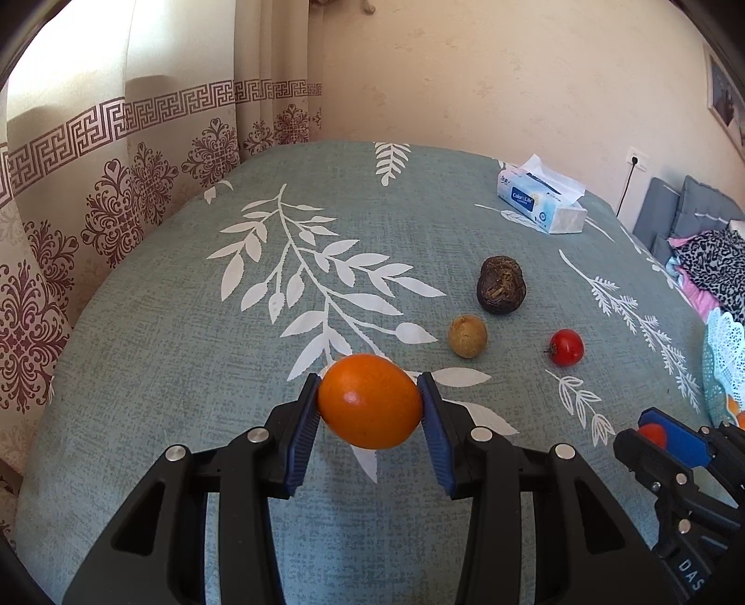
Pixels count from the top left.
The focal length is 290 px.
Query: What does the orange at [369, 401] measure across?
Result: 40 mm
